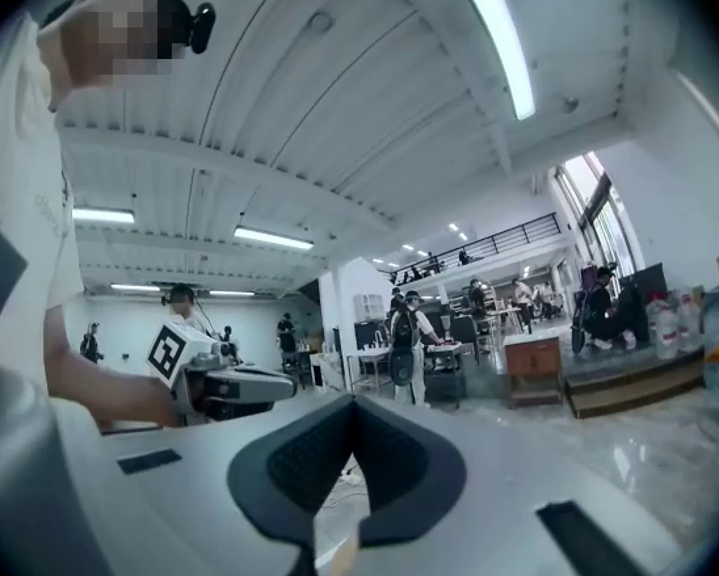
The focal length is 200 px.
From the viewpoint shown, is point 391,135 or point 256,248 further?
point 256,248

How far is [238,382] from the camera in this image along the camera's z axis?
179mm

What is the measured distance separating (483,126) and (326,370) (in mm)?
4753

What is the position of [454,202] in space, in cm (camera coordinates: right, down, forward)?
(149.2, -132.6, 277.3)

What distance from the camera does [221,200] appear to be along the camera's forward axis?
2111 mm

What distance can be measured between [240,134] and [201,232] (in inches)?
79.47

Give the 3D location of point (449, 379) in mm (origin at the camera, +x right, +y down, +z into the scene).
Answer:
(1383, 1396, 2702)

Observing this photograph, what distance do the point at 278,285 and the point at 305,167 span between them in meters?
3.621

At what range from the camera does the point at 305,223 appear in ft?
10.325

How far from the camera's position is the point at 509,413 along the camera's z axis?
1744 mm

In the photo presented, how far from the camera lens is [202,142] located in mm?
1275

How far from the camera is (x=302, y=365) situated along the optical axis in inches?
179.31

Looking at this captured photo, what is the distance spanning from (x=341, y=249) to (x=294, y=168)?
7.963 ft

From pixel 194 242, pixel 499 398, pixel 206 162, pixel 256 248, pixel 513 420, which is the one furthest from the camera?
pixel 256 248

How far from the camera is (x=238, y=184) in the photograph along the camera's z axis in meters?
1.963

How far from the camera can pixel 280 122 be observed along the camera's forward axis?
1382 millimetres

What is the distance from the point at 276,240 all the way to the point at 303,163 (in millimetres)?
1219

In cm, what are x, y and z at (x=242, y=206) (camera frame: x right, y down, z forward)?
(-163.2, -114.7, 236.4)

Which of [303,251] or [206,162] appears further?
[303,251]

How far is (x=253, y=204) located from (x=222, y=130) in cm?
118.8

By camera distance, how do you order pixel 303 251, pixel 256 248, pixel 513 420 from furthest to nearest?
pixel 303 251 → pixel 256 248 → pixel 513 420

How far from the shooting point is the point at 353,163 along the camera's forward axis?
2.082 m

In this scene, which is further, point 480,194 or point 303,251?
point 303,251
